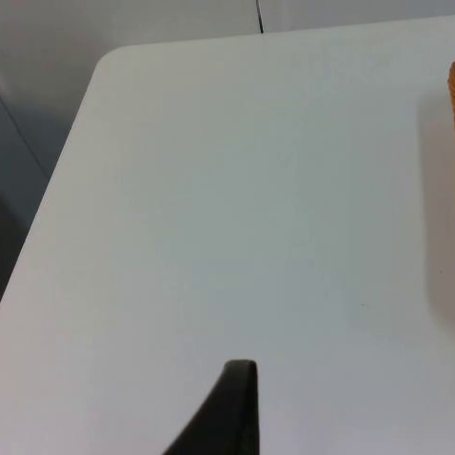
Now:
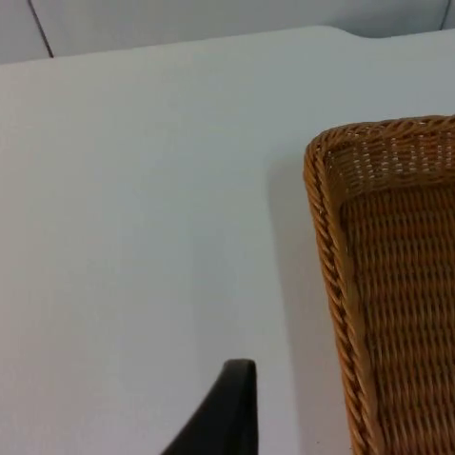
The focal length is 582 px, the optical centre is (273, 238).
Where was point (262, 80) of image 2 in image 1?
[420, 46]
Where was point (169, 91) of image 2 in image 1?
[345, 53]
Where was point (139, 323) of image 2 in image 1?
[307, 187]
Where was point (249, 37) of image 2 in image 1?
[413, 20]
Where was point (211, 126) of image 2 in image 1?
[376, 73]
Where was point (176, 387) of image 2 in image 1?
[331, 226]
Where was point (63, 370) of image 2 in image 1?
[250, 209]
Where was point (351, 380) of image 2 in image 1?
out of view
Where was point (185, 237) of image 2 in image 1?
[347, 139]
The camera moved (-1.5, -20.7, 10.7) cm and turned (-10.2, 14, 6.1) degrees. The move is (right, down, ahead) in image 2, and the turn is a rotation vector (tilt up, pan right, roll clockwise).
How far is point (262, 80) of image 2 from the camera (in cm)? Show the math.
Same point in image 1: (420, 46)
Lens distortion: small
With the camera's turn undone = (420, 46) rotated by (10.2, -14, -6.1) degrees = (253, -78)
Parallax in y = -78 - 80 = -158 px
Pixels from centre = -78 - 238 = -316 px
Depth = (focal length * move down - pixels from centre * move ahead) / parallax = (582 * (-20.7) - (-316) * 10.7) / (-158) = (-12047.4 - (-3381.2)) / (-158) = -8666.2 / (-158) = 54.8 cm
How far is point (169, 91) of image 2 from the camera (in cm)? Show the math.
Same point in image 1: (345, 53)
Lens distortion: small
With the camera's turn undone = (345, 53) rotated by (10.2, -14, -6.1) degrees = (174, -70)
Parallax in y = -70 - 91 = -161 px
Pixels from centre = -70 - 238 = -308 px
Depth = (focal length * move down - pixels from centre * move ahead) / parallax = (582 * (-20.7) - (-308) * 10.7) / (-161) = (-12047.4 - (-3295.6)) / (-161) = -8751.8 / (-161) = 54.4 cm
